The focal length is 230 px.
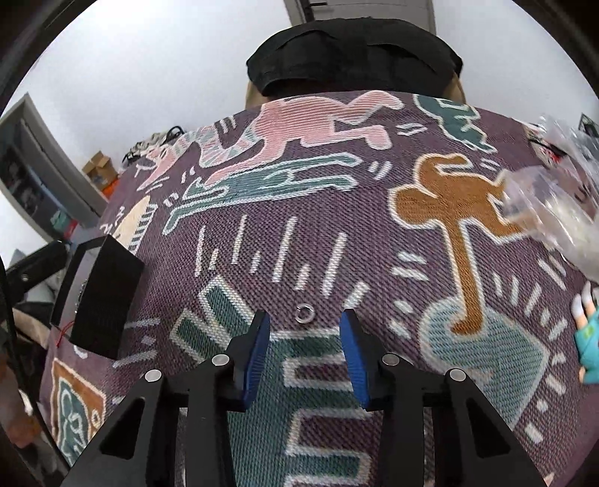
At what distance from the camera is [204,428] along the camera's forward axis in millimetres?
46

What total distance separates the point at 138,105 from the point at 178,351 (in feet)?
6.70

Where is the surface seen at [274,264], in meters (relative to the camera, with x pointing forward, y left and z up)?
(0.177, 0.022, -0.005)

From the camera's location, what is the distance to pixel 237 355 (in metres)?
0.08

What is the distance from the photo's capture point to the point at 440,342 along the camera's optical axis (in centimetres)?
11.7

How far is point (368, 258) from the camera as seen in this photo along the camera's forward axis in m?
0.16

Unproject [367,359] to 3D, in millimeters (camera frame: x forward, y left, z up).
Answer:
(79, -24, -38)

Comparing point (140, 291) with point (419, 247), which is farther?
point (140, 291)

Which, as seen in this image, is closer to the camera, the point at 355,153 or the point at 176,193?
the point at 355,153

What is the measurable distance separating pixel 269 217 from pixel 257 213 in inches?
0.57

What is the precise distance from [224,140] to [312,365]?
34.0 centimetres

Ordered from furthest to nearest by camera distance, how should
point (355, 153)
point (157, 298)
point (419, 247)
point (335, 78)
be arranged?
1. point (335, 78)
2. point (355, 153)
3. point (157, 298)
4. point (419, 247)

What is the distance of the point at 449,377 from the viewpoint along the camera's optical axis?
0.06 m

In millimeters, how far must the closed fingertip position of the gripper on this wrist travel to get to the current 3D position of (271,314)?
35

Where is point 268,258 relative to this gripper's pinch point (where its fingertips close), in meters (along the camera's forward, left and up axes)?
(0.052, 0.029, 0.036)

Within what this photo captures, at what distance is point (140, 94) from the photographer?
110.0 cm

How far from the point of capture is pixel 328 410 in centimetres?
11.3

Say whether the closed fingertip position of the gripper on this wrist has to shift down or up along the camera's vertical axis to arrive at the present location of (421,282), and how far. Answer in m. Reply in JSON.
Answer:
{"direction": "up", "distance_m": 0.020}

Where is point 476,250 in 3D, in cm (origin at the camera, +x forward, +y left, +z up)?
(14.0, -13.2, 0.6)

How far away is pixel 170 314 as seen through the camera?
17.4 centimetres

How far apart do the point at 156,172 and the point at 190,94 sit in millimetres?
1431

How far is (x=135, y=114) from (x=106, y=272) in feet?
6.55

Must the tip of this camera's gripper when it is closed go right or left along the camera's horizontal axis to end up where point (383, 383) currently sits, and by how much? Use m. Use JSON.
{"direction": "right", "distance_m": 0.027}

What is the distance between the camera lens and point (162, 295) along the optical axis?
188 millimetres

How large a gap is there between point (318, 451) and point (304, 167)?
24.8 cm

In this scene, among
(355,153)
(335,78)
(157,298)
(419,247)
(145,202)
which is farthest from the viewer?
(335,78)

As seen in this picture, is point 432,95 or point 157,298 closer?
point 157,298
